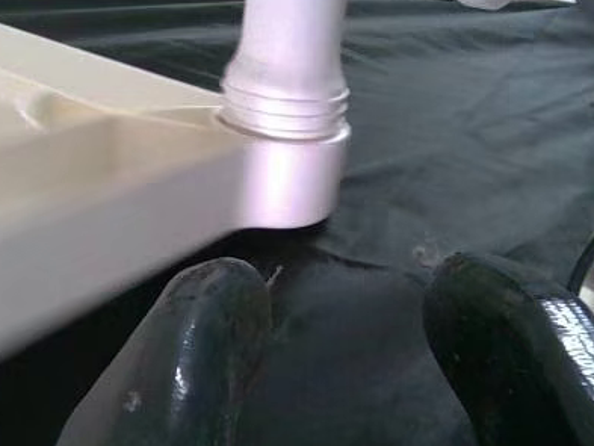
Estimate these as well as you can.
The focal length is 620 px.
[INFO] the spot at pixel [377, 179] camera range (inches): 11.8
[INFO] the spot at pixel [516, 111]–the ridged collar at [284, 105] distance (inches): 7.0
[INFO] Distance (the spot at pixel [501, 395], the spot at pixel [425, 186]) (inches): 9.0
